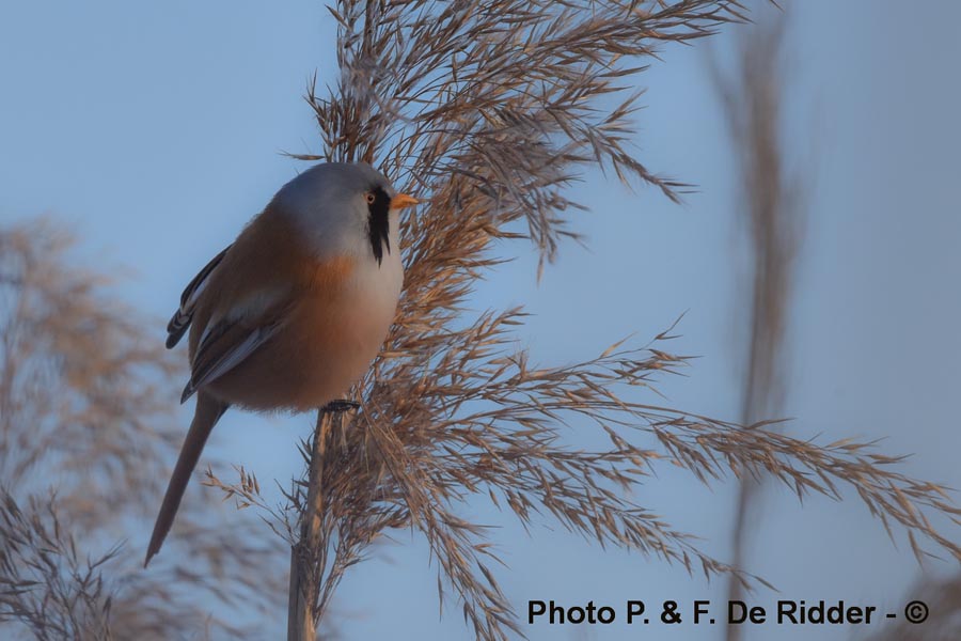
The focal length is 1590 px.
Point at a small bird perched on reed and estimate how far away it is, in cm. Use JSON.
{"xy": [288, 307], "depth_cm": 40.7}
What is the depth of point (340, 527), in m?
0.39
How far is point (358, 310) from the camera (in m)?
0.39
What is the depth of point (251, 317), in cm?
41.2
